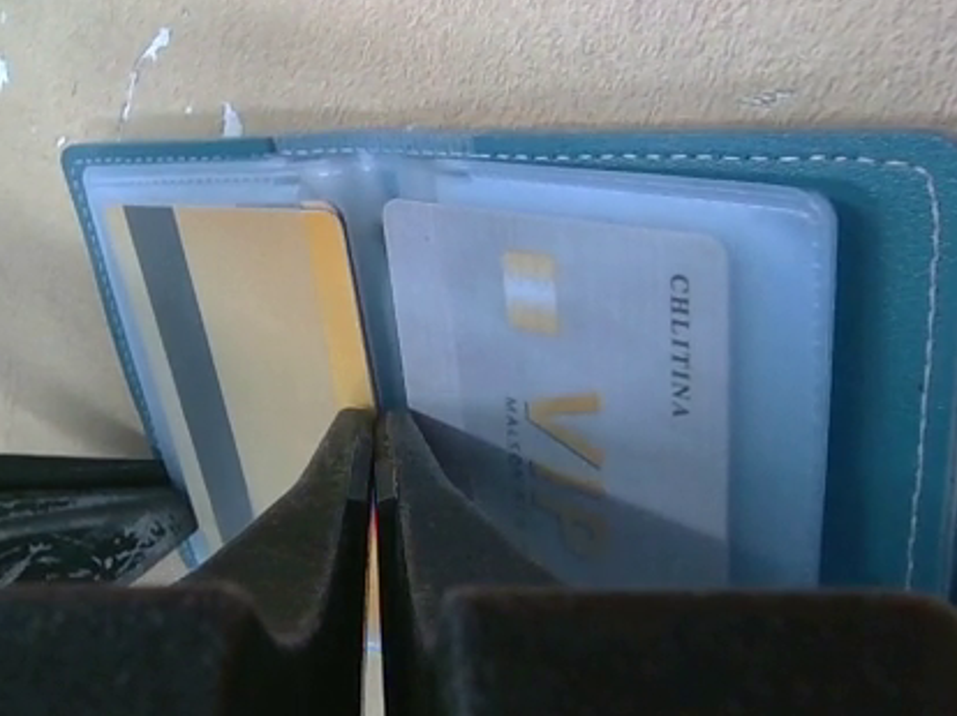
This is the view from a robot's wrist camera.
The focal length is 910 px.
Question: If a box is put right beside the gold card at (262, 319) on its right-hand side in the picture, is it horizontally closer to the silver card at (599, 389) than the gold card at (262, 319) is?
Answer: yes

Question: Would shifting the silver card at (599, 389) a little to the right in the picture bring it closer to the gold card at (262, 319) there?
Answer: no

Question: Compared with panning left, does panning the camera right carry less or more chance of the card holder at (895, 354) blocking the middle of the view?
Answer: more

